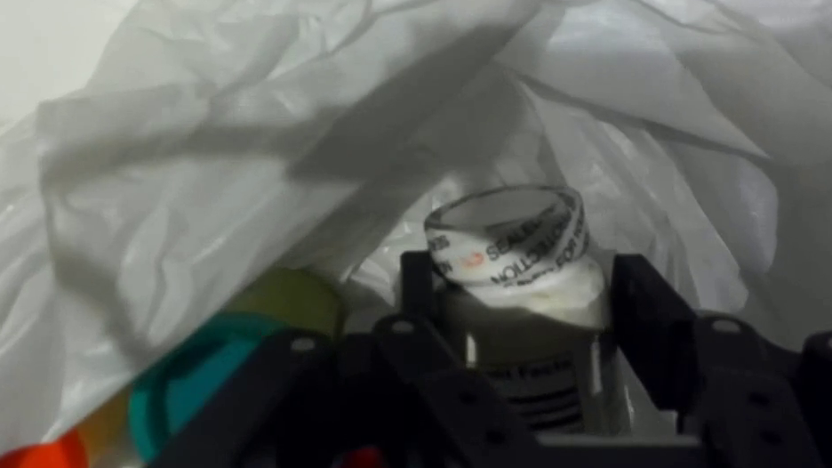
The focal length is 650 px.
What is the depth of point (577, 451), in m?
0.094
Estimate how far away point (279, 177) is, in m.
0.121
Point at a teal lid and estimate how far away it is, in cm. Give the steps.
Pixel: (176, 385)
Edge pixels: (130, 433), (251, 313)
Span in pixels = √((251 - 130)² + (433 - 313)²) = 170 px
Real span ≈ 4.0 cm
Distance = focal length · real span / span in pixels = 650 · 4.0 / 170 = 15.3 cm
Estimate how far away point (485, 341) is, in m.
0.145
